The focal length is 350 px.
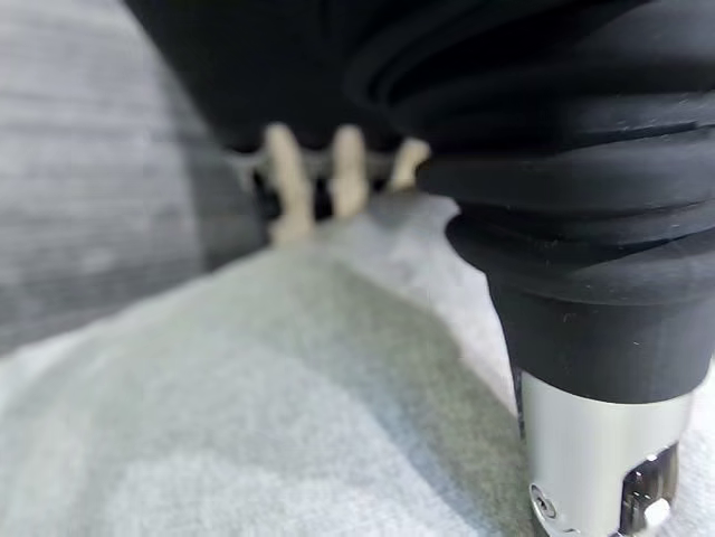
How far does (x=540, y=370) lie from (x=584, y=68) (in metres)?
0.065

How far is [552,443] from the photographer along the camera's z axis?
0.300 ft

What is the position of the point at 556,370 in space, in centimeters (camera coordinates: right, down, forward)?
(4.6, 2.0, 8.5)

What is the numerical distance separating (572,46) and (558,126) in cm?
1.2

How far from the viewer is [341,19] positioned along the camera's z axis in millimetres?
73

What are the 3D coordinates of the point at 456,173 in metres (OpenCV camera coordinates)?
(0.019, -0.024, 0.072)

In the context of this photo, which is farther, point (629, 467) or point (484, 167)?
point (629, 467)

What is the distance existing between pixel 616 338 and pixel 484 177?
1.76 inches

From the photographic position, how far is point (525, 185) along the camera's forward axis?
0.064 metres

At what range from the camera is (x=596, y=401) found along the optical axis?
0.083 m

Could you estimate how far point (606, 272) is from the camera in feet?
0.227

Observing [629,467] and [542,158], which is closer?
[542,158]

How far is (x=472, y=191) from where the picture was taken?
0.235 feet

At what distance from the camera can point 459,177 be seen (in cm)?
7.2

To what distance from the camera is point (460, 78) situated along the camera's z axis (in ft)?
0.214

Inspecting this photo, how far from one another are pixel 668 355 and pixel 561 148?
6.0cm
